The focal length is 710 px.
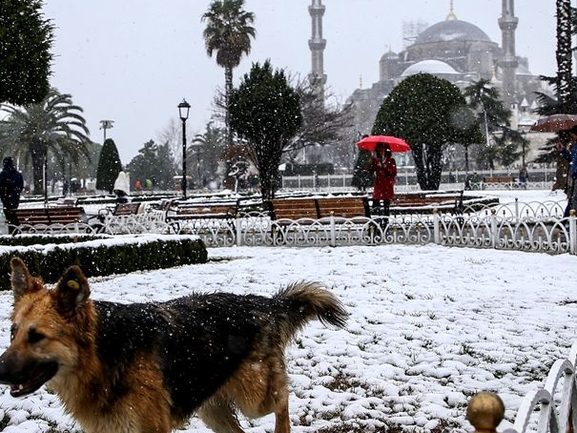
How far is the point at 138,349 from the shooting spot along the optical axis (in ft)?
10.1

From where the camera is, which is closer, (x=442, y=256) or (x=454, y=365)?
(x=454, y=365)

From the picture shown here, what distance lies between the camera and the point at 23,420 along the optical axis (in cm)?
456

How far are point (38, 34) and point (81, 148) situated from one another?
36.3m

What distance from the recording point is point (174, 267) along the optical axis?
11828 mm

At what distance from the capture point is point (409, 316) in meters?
7.34

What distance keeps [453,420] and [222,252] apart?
10567 mm

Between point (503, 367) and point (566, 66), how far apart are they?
19.7m

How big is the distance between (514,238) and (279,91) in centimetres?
1142

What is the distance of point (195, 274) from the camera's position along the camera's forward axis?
10438 mm

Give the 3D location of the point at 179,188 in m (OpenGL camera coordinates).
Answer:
(-10.86, 2.85, -71.16)

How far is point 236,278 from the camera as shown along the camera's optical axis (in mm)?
9884

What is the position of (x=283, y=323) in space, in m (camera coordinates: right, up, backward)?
(-0.02, -0.57, -3.80)

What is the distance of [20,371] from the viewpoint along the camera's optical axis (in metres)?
2.65

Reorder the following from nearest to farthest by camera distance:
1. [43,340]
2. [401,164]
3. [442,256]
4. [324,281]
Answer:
1. [43,340]
2. [324,281]
3. [442,256]
4. [401,164]

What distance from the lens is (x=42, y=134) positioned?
164 ft

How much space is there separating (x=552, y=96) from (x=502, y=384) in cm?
5005

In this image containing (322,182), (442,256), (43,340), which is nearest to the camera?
(43,340)

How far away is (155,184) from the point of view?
259ft

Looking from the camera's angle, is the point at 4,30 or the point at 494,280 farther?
the point at 4,30

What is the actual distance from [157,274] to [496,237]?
6.69m

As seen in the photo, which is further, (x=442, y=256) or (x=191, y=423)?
(x=442, y=256)

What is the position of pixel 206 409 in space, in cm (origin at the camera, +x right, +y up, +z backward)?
(-41, -96, -360)
